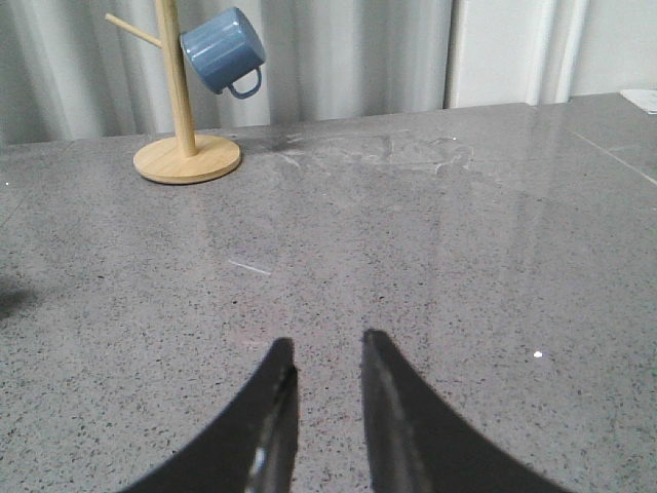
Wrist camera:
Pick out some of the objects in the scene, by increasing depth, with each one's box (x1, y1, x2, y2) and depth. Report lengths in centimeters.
blue mug: [181, 7, 266, 99]; 52.9 cm
wooden mug tree: [105, 0, 241, 184]; 61.2 cm

